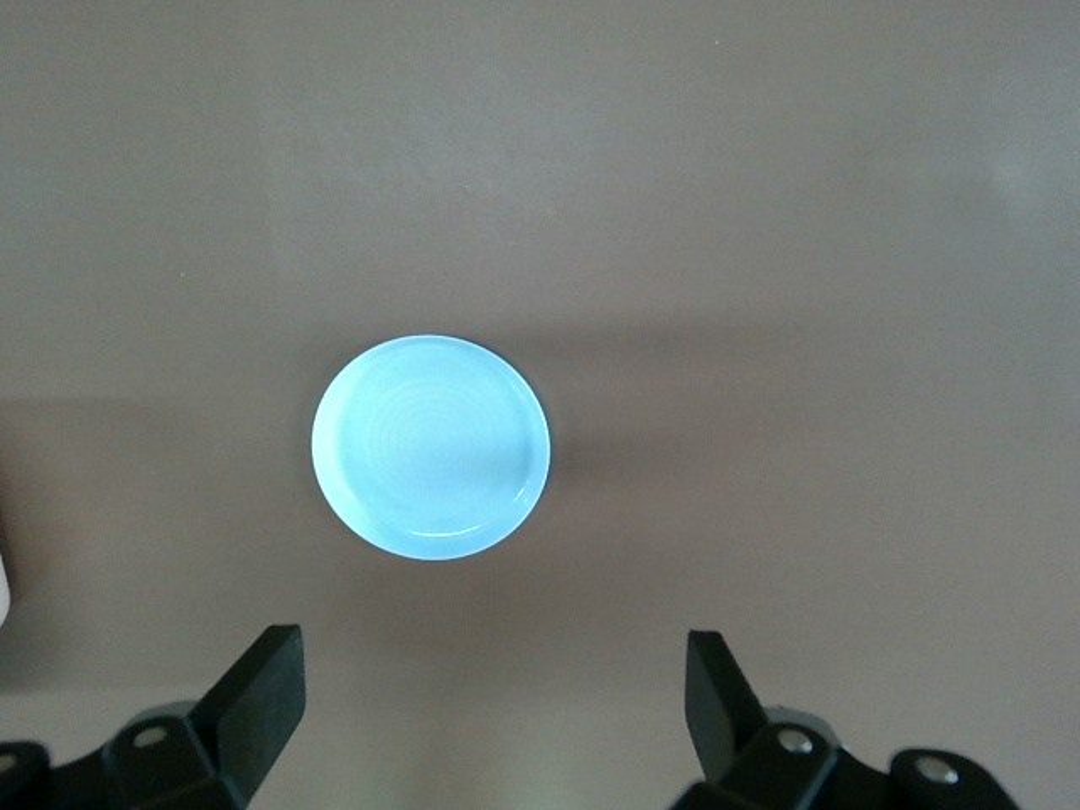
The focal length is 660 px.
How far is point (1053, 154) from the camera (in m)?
0.496
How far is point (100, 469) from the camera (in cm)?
51.8
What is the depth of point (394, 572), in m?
0.552
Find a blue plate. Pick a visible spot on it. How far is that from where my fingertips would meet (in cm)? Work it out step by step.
Where the fingertips would meet: at (501, 645), depth ≈ 16.4 cm
Blue plate: at (429, 434), depth ≈ 52.2 cm
Ahead = object depth - fingertip depth = 52.2 - 16.4 = 35.8 cm
Right of the fingertips ≈ -8.1 cm
Down from the fingertips ≈ -3.8 cm
Straight-line distance = √(ahead² + right² + down²) = √(35.8² + (-8.1)² + (-3.8)²) = 36.9 cm
